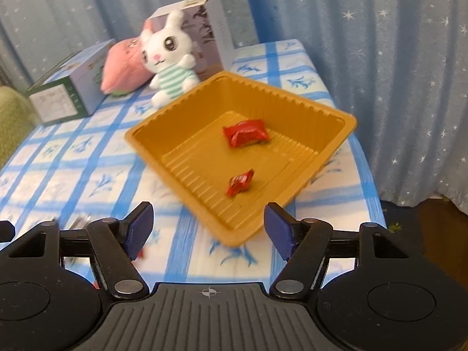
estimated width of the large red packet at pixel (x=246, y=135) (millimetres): 38
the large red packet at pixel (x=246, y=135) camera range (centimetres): 40.5
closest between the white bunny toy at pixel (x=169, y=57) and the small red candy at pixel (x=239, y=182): small red candy
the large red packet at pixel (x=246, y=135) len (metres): 0.062
